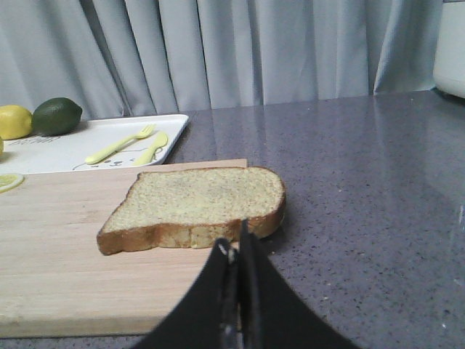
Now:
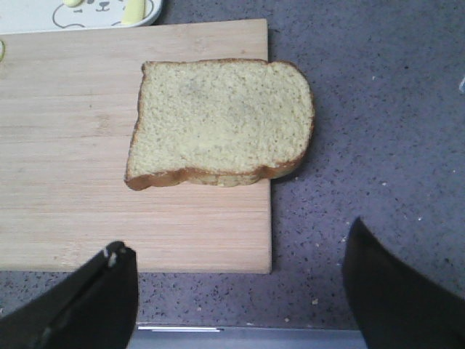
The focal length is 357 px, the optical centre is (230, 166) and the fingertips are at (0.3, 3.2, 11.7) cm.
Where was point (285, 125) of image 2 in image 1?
[258, 197]
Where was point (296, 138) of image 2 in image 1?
[268, 204]
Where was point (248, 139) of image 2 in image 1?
[224, 205]
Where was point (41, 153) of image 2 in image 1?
[21, 235]
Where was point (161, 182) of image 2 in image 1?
[133, 244]
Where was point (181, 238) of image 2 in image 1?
[142, 288]
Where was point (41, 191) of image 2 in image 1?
[7, 260]
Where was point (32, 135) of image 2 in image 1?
[19, 225]
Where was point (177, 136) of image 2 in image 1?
[158, 207]
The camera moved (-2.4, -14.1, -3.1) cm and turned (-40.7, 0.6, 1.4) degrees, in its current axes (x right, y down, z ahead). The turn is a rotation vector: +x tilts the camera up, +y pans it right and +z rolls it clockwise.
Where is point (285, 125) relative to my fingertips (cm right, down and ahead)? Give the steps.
In image 1: (258, 197)
Lens distortion: small
Corrected for the turn = (258, 197) rotated by (40.7, -0.6, -1.4) degrees = (257, -92)
Shift in y = -92 - 125 = -217 px
Pixels from centre = -92 - 166 = -258 px
Depth = (focal length * move down - pixels from centre * move ahead) / shift = (357 * (-14.1) - (-258) * (-3.1)) / (-217) = (-5033.7 - 799.8) / (-217) = -5833.5 / (-217) = 26.9 cm
Right of the camera = (x - centre x) * depth / focal length = (285 - 230) * 26.9 / 357 = 4.1 cm
Down from the camera = (y - centre y) * depth / focal length = (125 - 166) * 26.9 / 357 = -3.1 cm
From the fingertips = (right, down, depth) - fingertips = (4.1, -3.1, 26.9) - (0.3, 3.2, 11.7) = (3.8, -6.3, 15.2) cm
Between the fingers? no
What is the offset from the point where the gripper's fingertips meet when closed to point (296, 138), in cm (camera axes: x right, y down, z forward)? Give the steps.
In image 1: (268, 204)
Lens distortion: small
Corrected for the turn = (268, 204) rotated by (40.7, -0.6, -1.4) degrees = (269, -82)
Shift in y = -82 - 138 = -220 px
Pixels from centre = -82 - 166 = -248 px
Depth = (focal length * move down - pixels from centre * move ahead) / shift = (357 * (-14.1) - (-248) * (-3.1)) / (-220) = (-5033.7 - 768.8) / (-220) = -5802.5 / (-220) = 26.4 cm
Right of the camera = (x - centre x) * depth / focal length = (296 - 230) * 26.4 / 357 = 4.9 cm
Down from the camera = (y - centre y) * depth / focal length = (138 - 166) * 26.4 / 357 = -2.1 cm
From the fingertips = (right, down, depth) - fingertips = (4.9, -2.1, 26.4) - (0.3, 3.2, 11.7) = (4.6, -5.3, 14.7) cm
Between the fingers? no
